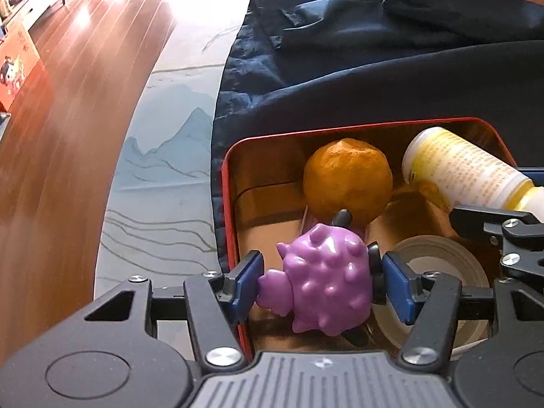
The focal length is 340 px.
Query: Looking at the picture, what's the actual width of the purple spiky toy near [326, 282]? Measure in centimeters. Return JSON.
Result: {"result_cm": 4.5}
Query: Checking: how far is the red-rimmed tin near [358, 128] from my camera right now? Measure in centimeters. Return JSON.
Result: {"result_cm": 20.4}
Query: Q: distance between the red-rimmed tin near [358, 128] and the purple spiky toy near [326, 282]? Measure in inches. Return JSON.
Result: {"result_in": 4.1}
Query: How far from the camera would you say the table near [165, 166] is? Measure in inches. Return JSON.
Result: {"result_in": 9.8}
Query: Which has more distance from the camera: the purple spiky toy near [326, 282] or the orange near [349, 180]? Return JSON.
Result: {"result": "orange"}
